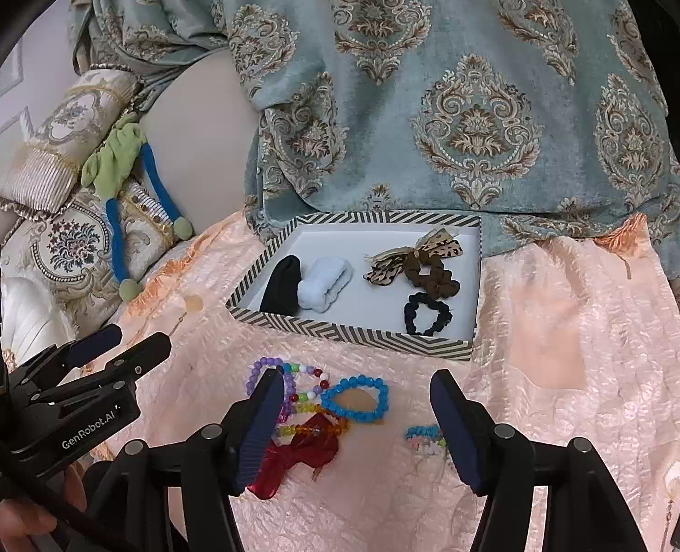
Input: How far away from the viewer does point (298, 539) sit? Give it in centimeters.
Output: 15.8 centimeters
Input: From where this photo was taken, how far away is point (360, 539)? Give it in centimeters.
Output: 14.9 centimeters
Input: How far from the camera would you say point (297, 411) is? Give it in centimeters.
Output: 26.1 centimeters
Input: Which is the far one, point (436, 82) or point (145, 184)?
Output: point (145, 184)
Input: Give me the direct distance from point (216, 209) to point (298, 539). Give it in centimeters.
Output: 79.6 centimeters
